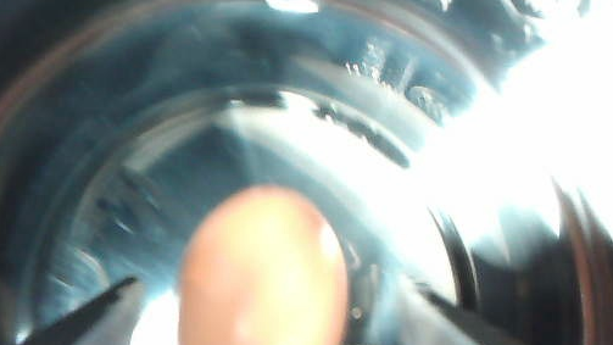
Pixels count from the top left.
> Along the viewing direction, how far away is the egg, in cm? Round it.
12 centimeters
